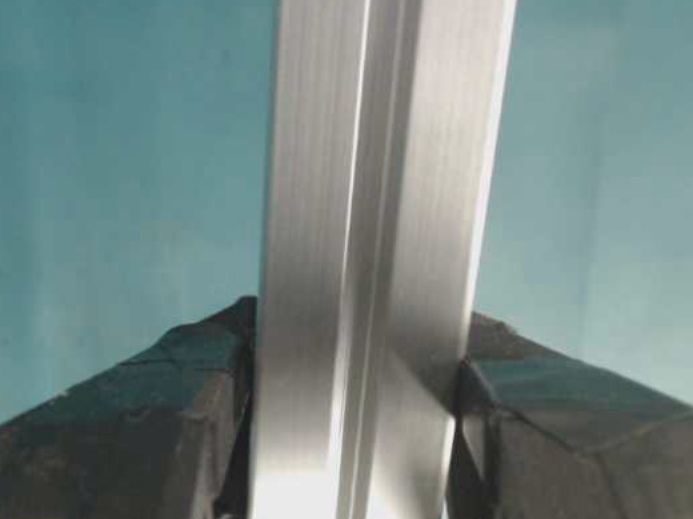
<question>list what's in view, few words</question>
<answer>brushed metal piece, dark gripper fingers, teal background</answer>
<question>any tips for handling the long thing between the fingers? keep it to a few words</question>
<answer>grip firmly, avoid scratching the finish</answer>
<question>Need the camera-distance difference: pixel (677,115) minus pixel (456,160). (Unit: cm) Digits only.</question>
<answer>32.1</answer>
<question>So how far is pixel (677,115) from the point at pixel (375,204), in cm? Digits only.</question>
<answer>36.6</answer>
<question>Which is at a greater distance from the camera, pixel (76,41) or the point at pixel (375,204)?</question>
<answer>pixel (76,41)</answer>
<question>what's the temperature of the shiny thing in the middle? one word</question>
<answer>Unknown</answer>
